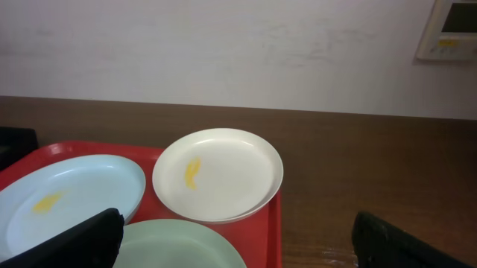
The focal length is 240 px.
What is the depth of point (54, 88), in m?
0.66
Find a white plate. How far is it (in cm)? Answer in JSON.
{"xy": [218, 193], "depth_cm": 33.7}
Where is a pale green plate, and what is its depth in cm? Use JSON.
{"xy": [165, 243], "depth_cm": 26.8}
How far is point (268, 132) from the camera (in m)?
0.51
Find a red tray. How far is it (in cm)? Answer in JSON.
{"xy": [252, 234], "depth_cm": 28.3}
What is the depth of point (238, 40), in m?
0.56
